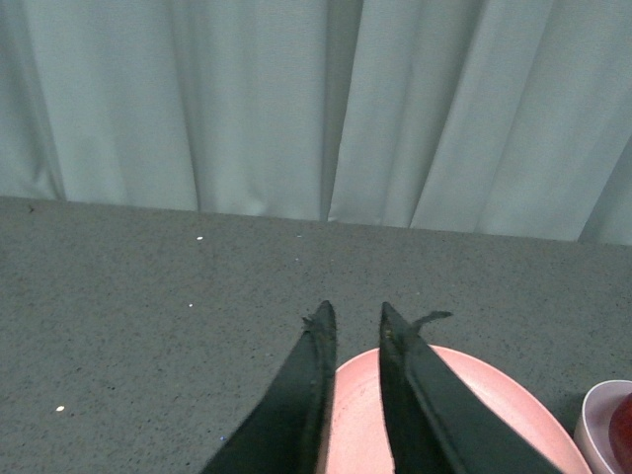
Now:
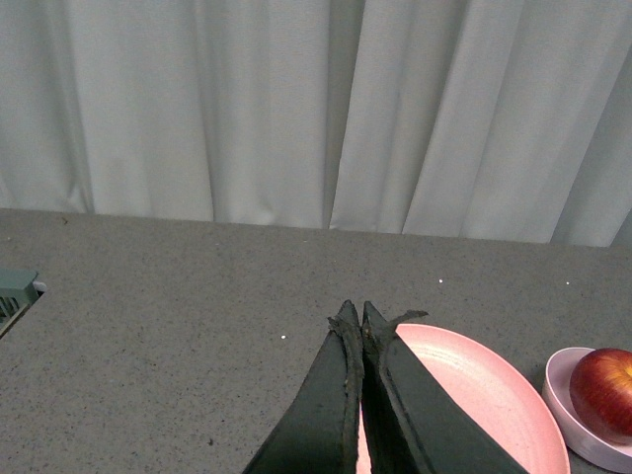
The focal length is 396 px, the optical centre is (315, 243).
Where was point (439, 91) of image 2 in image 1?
[460, 63]
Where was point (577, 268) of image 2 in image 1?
[609, 271]
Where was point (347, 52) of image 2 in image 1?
[350, 14]
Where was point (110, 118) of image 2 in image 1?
[74, 92]
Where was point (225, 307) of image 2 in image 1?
[202, 316]
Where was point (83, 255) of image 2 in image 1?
[46, 249]
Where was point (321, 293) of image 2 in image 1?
[314, 300]
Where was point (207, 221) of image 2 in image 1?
[191, 211]
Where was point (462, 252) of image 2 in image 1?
[478, 251]
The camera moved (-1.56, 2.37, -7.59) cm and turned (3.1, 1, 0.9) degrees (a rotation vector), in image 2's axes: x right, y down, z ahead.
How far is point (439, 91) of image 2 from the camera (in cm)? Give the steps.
In image 1: (460, 63)
Lens distortion: small
Without the rotation = (460, 63) rotated by (-3.1, -1, -0.9) degrees = (446, 87)
Shift in x = 446 - 439 = 7 px, too small to triangulate
Depth ≈ 56.0 cm
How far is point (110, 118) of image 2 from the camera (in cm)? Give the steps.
In image 1: (74, 92)
Lens distortion: small
Without the rotation = (74, 92) rotated by (-3.1, -1, -0.9) degrees = (67, 118)
Shift in x = 67 - 110 = -43 px
Pixels from centre = 67 - 315 = -248 px
Depth = (focal length * move right - pixels from centre * move ahead) / shift = (396 * (-1.56) - (-248) * (-7.59)) / (-43) = (-617.76 - 1882.32) / (-43) = -2500.08 / (-43) = 58.1 cm
